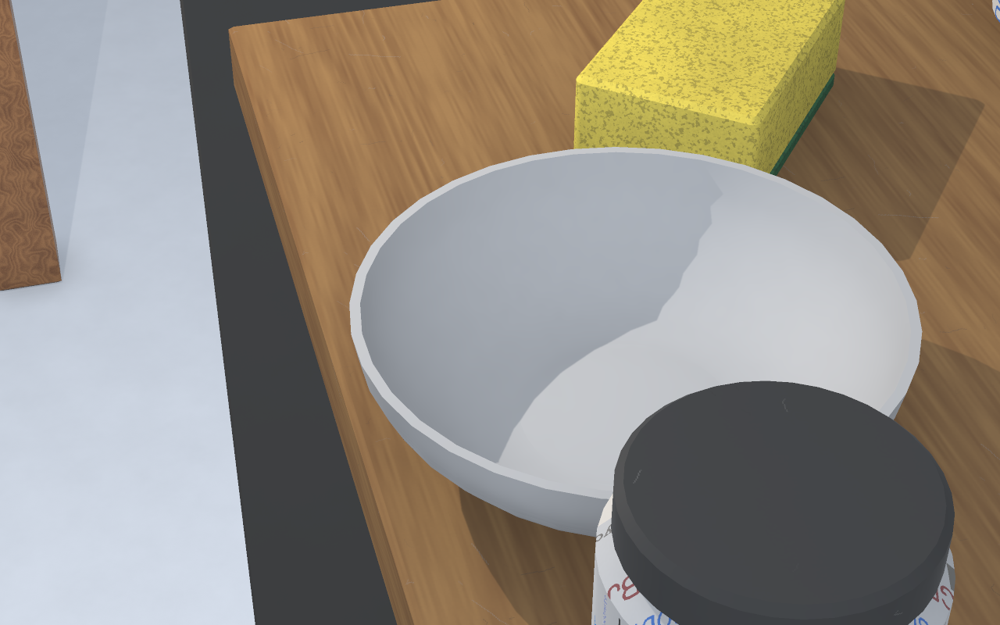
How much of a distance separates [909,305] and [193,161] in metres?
1.51

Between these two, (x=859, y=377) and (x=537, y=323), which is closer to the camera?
(x=859, y=377)

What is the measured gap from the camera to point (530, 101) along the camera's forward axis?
66.6cm

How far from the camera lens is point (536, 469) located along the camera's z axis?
50.2 cm

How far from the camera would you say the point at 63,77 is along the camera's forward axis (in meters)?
2.06

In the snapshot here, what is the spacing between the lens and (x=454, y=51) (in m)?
0.69

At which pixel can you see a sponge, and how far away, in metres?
(712,78), 0.601 metres

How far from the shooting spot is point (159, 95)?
203.4 cm

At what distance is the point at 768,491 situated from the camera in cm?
36.2

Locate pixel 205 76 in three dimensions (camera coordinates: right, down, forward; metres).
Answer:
(-0.137, -0.110, 0.825)

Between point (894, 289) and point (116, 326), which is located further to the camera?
point (116, 326)

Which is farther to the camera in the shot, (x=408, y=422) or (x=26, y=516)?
(x=26, y=516)

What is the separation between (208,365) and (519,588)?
1217 mm

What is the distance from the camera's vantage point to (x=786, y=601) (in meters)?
0.34

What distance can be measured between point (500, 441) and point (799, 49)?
19.6 centimetres

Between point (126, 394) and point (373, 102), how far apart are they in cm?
101.5

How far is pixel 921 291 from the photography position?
1.888 ft

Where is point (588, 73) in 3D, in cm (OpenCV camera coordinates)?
(3.0, -8.2, 60.3)
